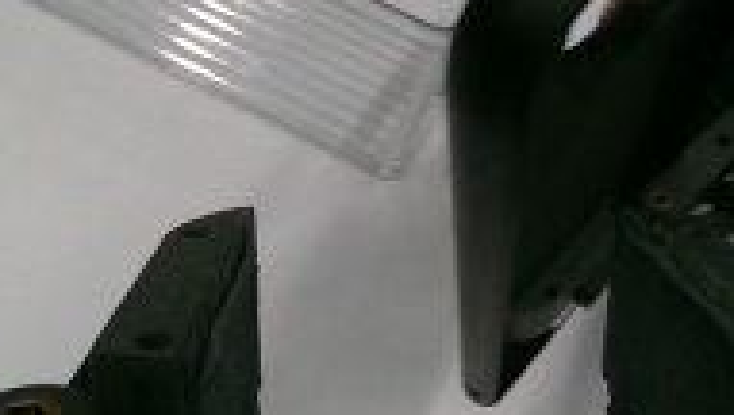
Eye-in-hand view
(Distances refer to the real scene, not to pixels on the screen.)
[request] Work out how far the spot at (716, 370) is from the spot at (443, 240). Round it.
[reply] 24 centimeters.
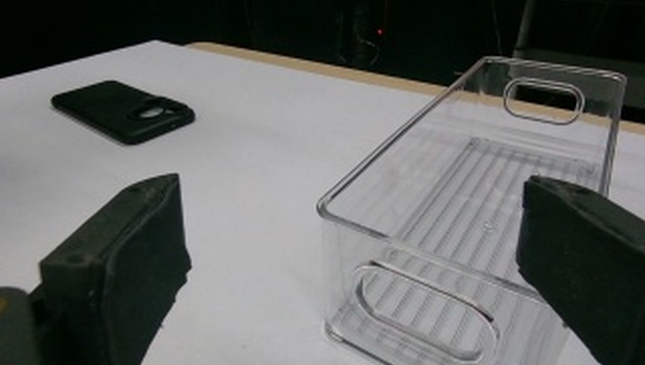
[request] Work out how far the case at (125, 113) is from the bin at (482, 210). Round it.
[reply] 34 centimeters.
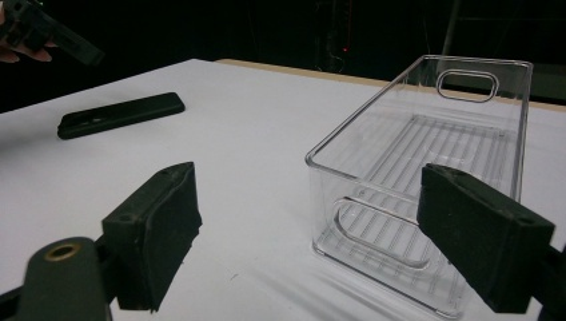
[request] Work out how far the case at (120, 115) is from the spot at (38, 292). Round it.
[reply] 41 centimeters.
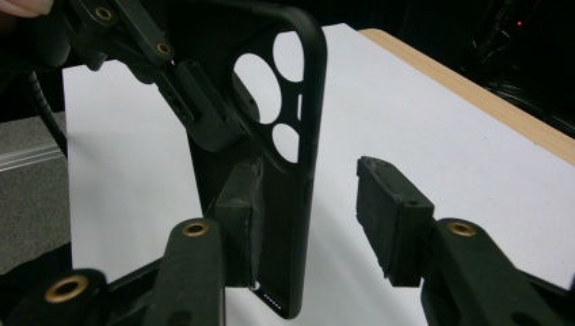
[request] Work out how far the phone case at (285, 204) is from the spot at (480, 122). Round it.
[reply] 37 centimeters.
